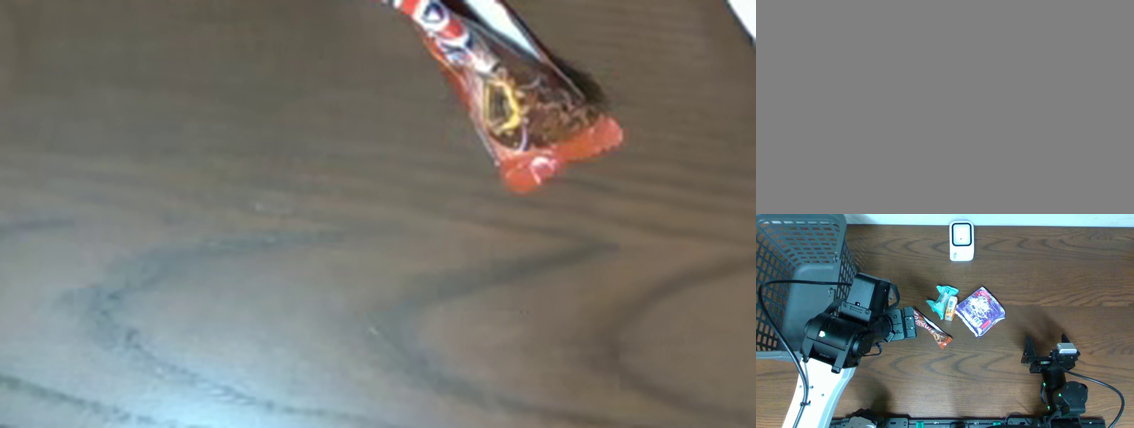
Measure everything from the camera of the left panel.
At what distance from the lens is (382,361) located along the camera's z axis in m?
0.383

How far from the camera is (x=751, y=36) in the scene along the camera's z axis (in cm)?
37.5

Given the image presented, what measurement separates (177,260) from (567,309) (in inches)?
6.38

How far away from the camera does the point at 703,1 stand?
0.390 meters

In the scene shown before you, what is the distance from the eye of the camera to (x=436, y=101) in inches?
14.72

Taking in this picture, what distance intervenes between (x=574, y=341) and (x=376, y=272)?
0.298 feet

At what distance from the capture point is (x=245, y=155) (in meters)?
0.362

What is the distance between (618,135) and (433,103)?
0.241 feet

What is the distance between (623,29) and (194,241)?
19.7cm

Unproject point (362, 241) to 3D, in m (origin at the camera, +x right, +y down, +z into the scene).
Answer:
(-0.006, 0.010, 0.375)

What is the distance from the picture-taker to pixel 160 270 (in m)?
0.361

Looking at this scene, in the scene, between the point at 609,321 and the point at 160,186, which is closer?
the point at 160,186

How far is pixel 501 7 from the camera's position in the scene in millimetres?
367

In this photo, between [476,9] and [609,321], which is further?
[609,321]

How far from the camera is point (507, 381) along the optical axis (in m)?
0.394

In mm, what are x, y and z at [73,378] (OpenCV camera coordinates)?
(-118, 62, 360)

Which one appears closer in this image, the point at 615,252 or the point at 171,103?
the point at 171,103

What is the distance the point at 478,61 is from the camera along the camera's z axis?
34.4 centimetres

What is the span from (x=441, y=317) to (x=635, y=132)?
113 millimetres

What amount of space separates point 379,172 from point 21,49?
14.6 cm

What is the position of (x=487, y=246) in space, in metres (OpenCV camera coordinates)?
(0.045, 0.013, 0.386)
